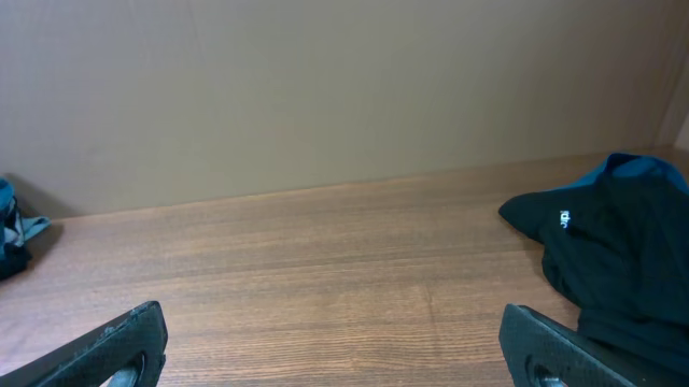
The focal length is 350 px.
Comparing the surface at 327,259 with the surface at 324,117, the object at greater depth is the surface at 324,117.
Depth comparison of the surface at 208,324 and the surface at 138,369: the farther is the surface at 208,324.
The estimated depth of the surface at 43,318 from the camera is 40.8 centimetres.
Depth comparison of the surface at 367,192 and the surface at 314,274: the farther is the surface at 367,192.
